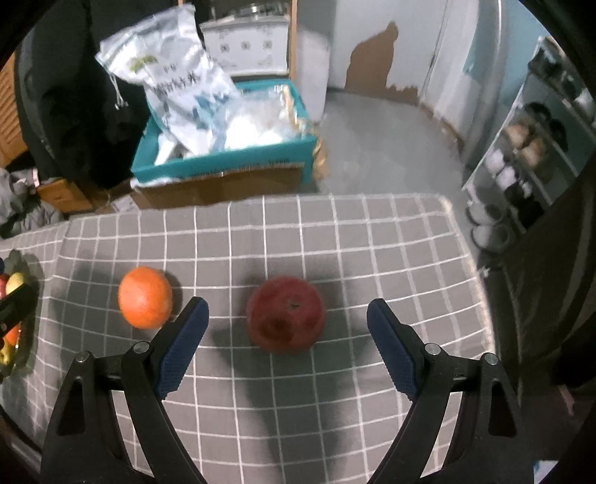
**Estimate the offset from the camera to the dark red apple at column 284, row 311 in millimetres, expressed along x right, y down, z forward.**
-3, 54, 171

